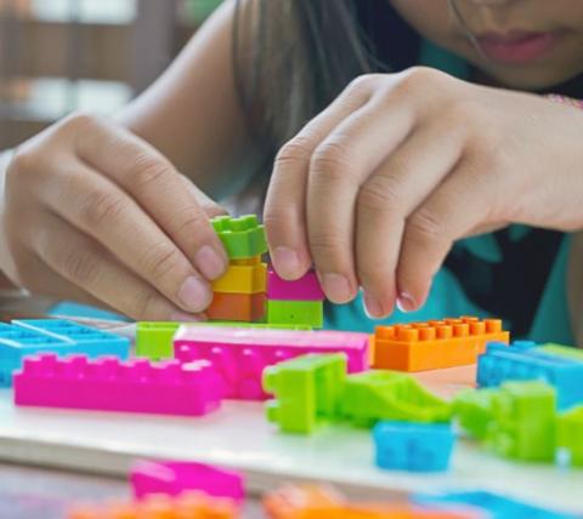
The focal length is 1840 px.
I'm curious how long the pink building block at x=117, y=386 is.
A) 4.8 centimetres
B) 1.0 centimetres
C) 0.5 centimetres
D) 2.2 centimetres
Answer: A
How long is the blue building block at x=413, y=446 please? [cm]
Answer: 1.6 centimetres.
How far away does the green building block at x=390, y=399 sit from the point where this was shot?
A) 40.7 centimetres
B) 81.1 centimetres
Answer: A
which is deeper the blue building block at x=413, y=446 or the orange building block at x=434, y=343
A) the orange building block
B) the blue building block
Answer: A
